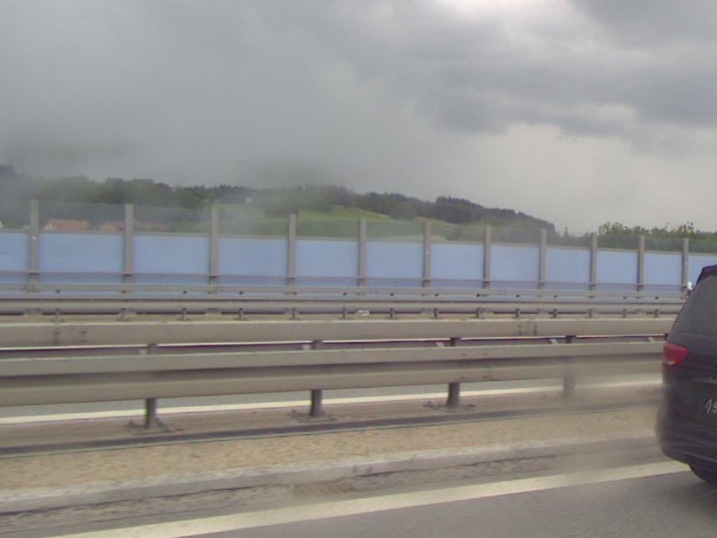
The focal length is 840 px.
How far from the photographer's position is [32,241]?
805 inches

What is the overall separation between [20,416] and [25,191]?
556 inches

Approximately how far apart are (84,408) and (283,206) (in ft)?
48.7

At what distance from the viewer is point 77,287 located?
1935 centimetres

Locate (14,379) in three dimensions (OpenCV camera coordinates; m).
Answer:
(-2.31, 0.72, 6.15)

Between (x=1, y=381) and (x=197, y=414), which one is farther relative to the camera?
(x=197, y=414)

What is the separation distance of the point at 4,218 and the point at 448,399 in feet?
62.1

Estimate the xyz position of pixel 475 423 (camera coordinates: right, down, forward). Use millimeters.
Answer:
(459, 579, 3257)

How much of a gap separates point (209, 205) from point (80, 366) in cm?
1568

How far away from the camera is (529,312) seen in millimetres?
23463

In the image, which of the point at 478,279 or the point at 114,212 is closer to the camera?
the point at 114,212

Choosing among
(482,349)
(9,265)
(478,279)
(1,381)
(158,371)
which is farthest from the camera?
(478,279)

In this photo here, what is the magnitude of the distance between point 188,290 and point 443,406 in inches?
688

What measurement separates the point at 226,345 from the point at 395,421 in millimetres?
3453

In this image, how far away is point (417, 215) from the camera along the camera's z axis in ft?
78.9

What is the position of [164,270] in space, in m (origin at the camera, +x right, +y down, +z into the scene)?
(-4.65, 0.04, 21.56)

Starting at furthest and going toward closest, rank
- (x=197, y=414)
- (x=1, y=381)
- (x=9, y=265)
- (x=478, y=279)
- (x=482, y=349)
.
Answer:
(x=478, y=279) > (x=9, y=265) > (x=197, y=414) > (x=1, y=381) > (x=482, y=349)

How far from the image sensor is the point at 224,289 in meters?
20.5

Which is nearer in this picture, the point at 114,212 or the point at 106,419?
the point at 106,419

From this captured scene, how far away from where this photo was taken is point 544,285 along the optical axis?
80.0 ft

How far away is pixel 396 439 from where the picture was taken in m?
3.42

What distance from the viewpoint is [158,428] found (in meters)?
6.57

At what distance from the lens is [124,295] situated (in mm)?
19769
